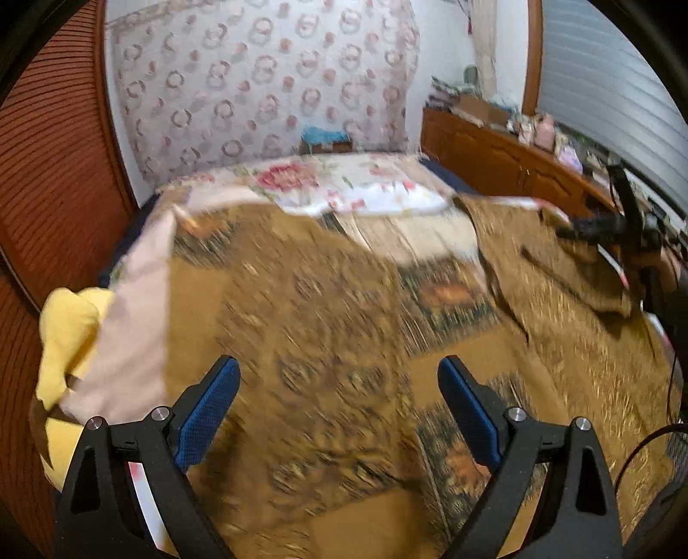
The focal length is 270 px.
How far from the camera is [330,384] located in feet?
0.483

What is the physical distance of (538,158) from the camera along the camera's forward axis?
3.108ft

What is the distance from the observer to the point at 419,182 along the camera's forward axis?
1.029m

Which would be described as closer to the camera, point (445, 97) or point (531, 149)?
point (531, 149)

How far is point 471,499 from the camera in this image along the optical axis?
10.0 cm

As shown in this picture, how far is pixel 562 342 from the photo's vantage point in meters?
0.163

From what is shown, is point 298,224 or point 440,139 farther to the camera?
point 440,139

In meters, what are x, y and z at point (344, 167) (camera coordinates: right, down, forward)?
(0.035, -0.549, 1.119)

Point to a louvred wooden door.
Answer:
(51, 172)

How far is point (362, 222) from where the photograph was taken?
0.924 feet

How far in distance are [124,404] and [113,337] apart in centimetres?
5.3

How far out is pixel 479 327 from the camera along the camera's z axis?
181mm

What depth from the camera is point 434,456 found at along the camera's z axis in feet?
0.400

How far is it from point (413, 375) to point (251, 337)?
10.3 cm

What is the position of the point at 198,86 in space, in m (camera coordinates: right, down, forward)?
(-0.908, -1.328, 1.188)

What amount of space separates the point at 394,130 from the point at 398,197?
4.721ft

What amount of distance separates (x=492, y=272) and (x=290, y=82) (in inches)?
72.96

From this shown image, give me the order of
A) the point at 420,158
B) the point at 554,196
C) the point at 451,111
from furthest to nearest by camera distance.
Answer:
the point at 451,111 > the point at 420,158 > the point at 554,196
